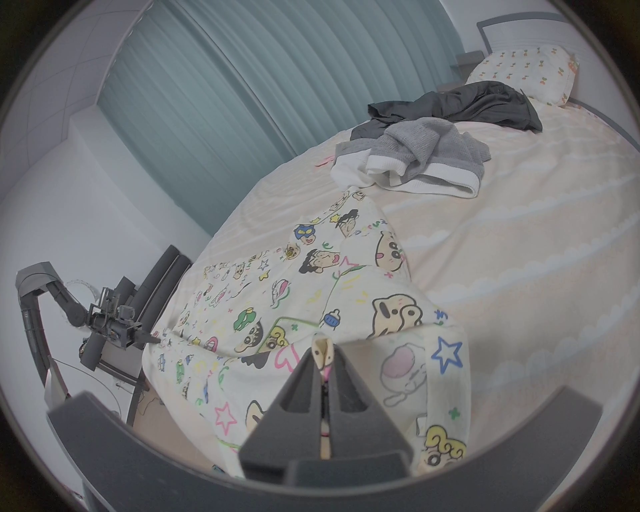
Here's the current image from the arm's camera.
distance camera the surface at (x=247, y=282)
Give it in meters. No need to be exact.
About 0.33m
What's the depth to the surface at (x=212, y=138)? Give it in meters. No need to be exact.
About 1.27m
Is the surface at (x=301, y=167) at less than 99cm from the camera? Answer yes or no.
Yes
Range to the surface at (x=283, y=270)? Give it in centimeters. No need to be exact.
About 28cm
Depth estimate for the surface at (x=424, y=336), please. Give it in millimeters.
About 114mm
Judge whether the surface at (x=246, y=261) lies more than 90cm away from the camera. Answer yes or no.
No
